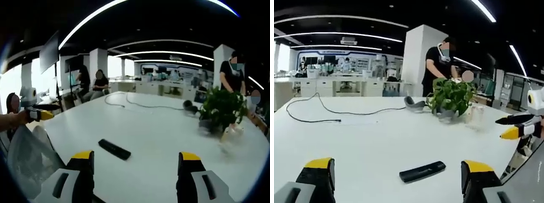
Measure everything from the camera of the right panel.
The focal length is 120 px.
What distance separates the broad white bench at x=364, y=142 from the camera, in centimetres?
It's 43.4 cm away.

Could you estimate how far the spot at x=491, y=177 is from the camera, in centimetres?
Looks like 6.8 cm.

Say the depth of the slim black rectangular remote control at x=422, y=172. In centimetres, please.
31.5 cm.

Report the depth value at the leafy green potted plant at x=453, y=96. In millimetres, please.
Around 805 mm.

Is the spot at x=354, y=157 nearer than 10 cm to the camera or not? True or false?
false

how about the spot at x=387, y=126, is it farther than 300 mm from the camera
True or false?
true

